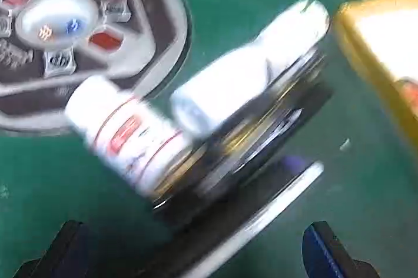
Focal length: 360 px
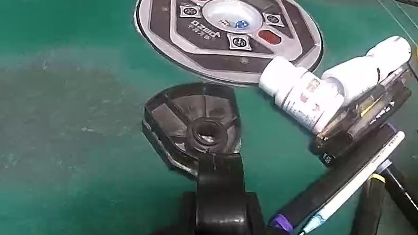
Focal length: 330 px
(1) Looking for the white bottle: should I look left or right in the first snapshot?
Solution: Left
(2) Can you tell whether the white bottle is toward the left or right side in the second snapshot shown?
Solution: Right
